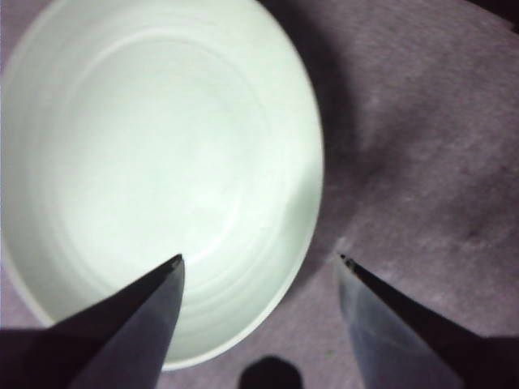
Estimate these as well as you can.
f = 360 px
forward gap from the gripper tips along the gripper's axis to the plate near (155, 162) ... 8.2 cm.
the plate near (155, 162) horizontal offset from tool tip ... 6.1 cm left.
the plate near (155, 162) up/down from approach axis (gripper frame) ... 1.5 cm up.
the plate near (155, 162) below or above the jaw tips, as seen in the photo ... Above.
